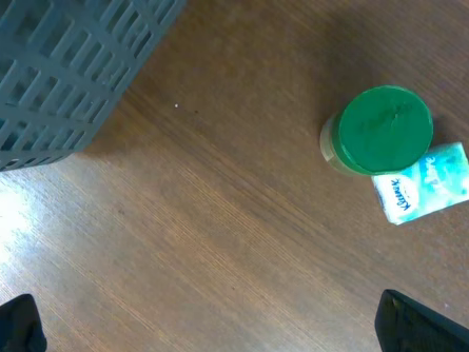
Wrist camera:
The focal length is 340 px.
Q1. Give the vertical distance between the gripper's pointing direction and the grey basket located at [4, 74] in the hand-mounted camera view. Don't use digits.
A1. five centimetres up

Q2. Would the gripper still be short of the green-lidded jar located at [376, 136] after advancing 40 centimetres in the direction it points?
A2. no

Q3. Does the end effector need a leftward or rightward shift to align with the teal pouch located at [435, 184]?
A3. right

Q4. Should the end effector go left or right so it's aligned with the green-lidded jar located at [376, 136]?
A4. right

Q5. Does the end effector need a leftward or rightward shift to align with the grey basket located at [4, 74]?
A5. left

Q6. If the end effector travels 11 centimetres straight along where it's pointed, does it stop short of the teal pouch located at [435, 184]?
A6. yes

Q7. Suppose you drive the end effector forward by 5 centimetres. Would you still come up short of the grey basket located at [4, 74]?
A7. yes

